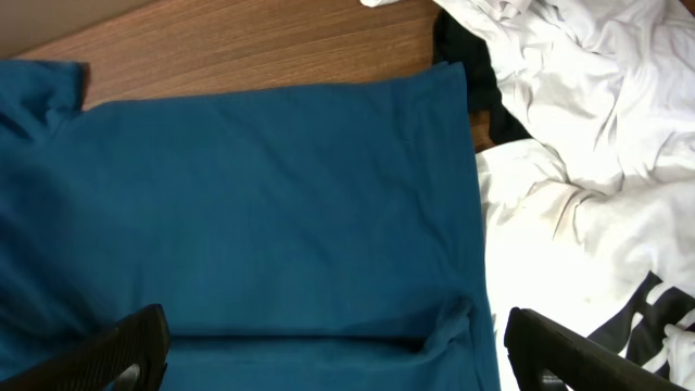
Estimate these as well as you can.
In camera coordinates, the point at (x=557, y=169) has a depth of 29.4 cm.
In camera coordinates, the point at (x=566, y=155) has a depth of 29.3 cm.
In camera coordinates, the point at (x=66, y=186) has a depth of 40.6 cm.
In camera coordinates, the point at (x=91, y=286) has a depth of 38.8 cm.
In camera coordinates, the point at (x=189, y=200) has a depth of 38.0 cm.
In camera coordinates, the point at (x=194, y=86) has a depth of 39.8 cm.
